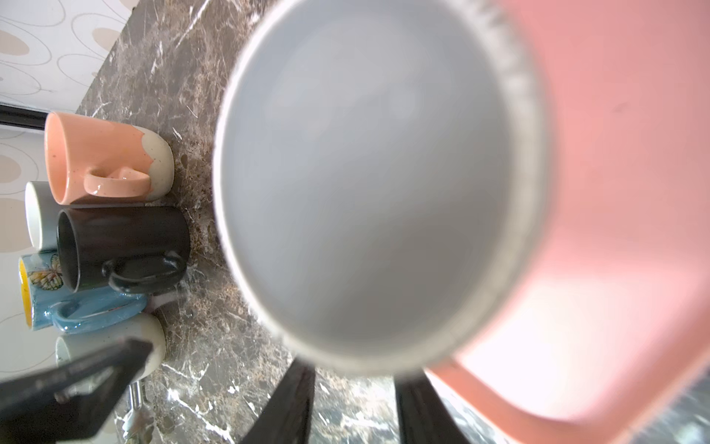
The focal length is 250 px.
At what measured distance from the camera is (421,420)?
0.206ft

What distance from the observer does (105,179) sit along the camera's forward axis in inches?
9.16

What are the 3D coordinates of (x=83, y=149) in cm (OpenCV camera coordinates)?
(-26.4, -6.4, 24.1)

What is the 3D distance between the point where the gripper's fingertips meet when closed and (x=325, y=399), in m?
0.150

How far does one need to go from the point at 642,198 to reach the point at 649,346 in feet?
0.195

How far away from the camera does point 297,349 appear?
2.25 inches

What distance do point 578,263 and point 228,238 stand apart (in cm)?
14.9

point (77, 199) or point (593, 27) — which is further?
point (77, 199)

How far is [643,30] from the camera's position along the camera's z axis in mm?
101

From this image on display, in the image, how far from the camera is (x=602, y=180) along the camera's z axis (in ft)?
0.363

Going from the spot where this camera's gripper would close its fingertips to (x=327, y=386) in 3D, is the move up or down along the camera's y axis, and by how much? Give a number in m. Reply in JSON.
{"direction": "down", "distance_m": 0.081}

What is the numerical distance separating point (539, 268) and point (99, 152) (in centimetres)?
38.3

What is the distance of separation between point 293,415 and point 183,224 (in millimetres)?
311

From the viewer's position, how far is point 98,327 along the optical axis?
29.2 centimetres

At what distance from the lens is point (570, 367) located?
121mm

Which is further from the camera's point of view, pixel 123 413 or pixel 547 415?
pixel 123 413

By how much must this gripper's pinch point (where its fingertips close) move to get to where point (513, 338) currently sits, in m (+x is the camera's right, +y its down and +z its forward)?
(0.087, 0.009, 0.039)

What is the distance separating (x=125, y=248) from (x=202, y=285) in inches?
3.31

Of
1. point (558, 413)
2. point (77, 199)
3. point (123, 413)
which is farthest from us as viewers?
point (123, 413)

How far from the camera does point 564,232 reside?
0.390ft

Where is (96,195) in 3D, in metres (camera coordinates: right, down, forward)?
(-0.262, -0.023, 0.251)

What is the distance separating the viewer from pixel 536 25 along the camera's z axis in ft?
0.388

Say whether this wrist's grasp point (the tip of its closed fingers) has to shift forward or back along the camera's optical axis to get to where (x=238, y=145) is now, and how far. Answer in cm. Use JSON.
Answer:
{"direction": "back", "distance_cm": 2.8}

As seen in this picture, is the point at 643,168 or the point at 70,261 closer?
the point at 643,168

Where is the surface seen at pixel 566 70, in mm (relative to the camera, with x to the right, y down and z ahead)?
(98, -64, 114)

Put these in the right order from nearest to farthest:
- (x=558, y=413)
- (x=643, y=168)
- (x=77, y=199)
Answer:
(x=643, y=168) → (x=558, y=413) → (x=77, y=199)
